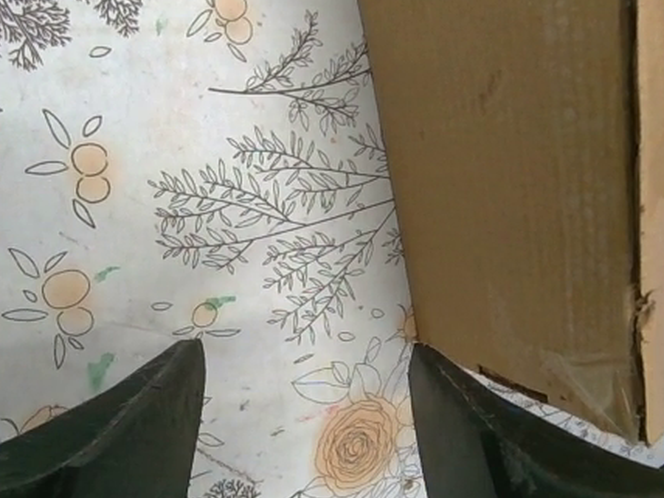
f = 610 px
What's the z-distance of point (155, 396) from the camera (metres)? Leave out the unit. 0.104
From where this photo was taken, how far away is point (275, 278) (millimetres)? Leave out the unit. 204
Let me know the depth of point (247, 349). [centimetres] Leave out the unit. 20.3
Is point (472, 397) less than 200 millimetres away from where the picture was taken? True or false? true
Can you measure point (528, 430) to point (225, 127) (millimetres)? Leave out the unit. 130
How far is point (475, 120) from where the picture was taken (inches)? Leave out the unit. 6.9
